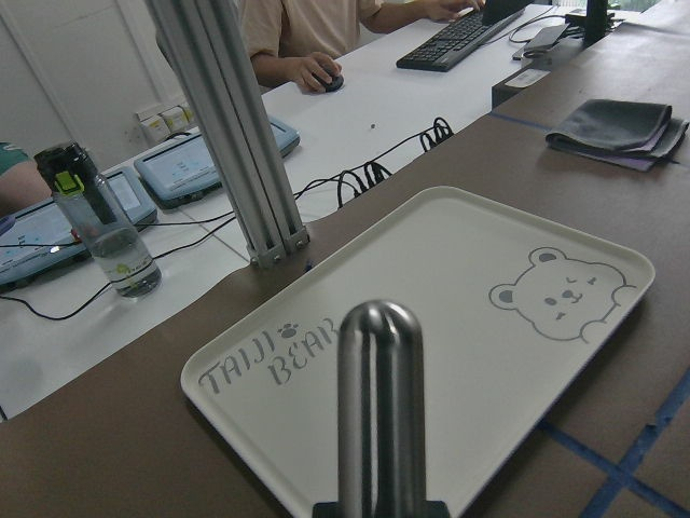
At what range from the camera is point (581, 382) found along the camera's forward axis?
38.7 centimetres

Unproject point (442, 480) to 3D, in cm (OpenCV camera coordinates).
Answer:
(6.7, 15.2, 34.7)

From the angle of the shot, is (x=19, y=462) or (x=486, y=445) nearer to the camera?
(x=486, y=445)

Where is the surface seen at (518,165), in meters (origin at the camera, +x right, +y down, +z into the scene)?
(0.218, -0.122, 0.633)

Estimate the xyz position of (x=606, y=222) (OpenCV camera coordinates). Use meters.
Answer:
(0.272, -0.041, 0.523)

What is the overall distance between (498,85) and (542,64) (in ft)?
0.39

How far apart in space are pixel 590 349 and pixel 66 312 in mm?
672

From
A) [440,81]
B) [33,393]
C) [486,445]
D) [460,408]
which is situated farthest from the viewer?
[440,81]

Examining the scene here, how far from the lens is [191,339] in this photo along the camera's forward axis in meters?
0.50

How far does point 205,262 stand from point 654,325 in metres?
0.57

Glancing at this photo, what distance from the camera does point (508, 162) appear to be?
644mm

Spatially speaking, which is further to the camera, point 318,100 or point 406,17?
point 406,17

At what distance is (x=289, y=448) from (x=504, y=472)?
0.518ft

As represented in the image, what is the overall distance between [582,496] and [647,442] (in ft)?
0.21

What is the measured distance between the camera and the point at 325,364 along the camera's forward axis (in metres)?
0.44

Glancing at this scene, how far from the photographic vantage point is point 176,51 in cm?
41.1

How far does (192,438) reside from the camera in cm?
41.1

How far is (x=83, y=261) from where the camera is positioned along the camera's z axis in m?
0.81

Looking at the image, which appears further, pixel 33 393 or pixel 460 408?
pixel 33 393

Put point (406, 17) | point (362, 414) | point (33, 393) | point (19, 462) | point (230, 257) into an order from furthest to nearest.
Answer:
point (406, 17)
point (230, 257)
point (33, 393)
point (19, 462)
point (362, 414)

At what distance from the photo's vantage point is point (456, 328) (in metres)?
0.45

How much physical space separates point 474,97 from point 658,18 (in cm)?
35.1

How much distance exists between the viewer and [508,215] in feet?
1.82
